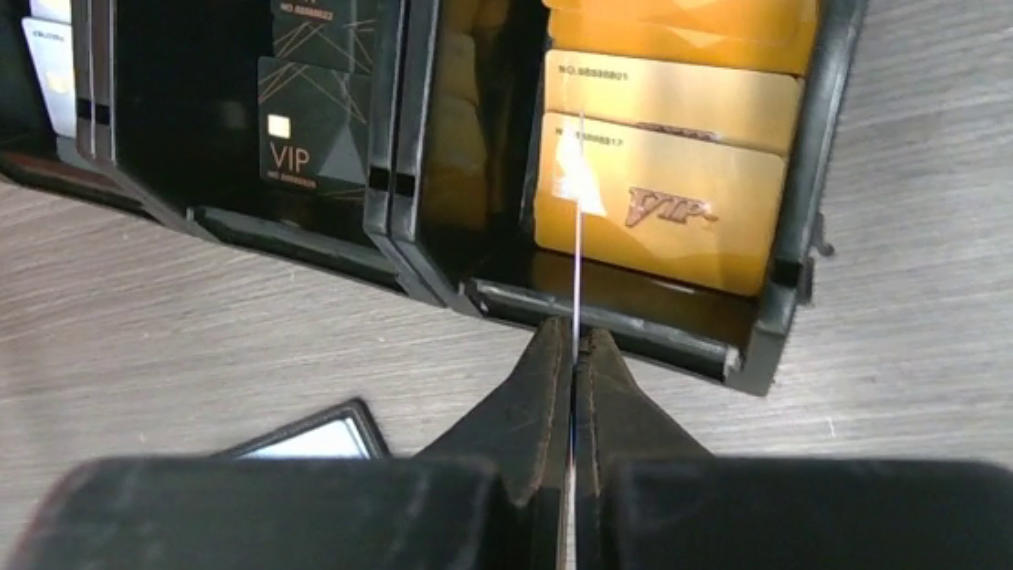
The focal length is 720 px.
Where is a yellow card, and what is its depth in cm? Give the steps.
Location: (681, 209)
Opposite edges: (640, 269), (666, 135)
Size in the image = √((666 - 640)² + (269 - 135)²) = 136 px
Actual size ≈ 5.1 cm
Depth = focal length × actual size / size in the image = 720 × 5.1 / 136 = 27.0 cm
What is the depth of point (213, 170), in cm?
28.5
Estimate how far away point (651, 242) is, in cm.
26.0
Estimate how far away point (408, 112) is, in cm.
20.6
